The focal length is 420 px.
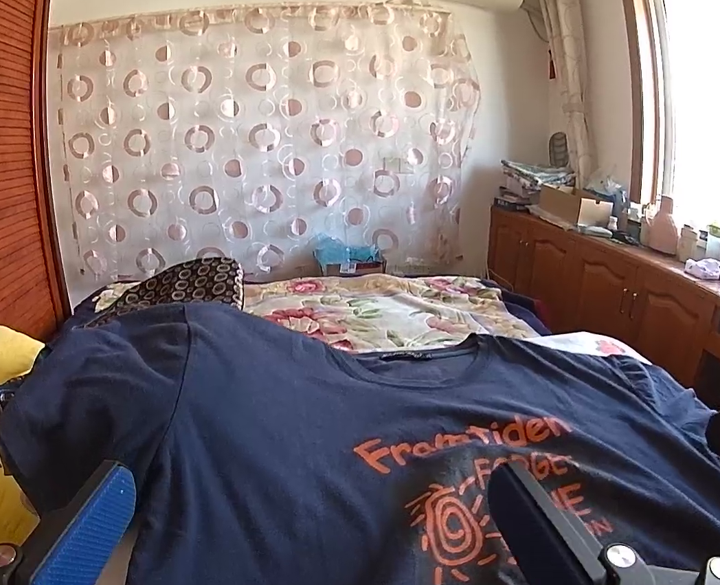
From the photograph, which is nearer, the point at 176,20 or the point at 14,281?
the point at 14,281

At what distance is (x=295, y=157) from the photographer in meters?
2.004

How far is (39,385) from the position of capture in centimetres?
22.7

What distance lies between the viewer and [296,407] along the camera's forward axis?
1.123ft

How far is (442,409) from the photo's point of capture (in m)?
0.360

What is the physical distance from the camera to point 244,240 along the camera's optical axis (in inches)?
81.52

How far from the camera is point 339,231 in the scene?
2.168 meters

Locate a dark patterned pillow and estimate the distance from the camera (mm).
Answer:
(189,280), 443 mm

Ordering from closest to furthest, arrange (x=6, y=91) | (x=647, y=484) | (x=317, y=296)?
(x=647, y=484), (x=6, y=91), (x=317, y=296)

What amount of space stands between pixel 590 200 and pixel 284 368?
1734mm

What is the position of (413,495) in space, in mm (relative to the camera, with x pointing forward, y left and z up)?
(266, -39, -137)

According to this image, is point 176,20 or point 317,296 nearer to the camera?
point 317,296

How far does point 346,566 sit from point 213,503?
90mm

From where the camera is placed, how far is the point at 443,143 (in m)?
2.116

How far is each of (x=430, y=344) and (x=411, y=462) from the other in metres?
0.815

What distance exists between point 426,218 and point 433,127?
1.605ft

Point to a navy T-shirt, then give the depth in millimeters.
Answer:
(266, 476), 258 millimeters

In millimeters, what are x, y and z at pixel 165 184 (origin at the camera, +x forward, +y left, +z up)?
(1887, 934, 555)

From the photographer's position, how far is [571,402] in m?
0.382
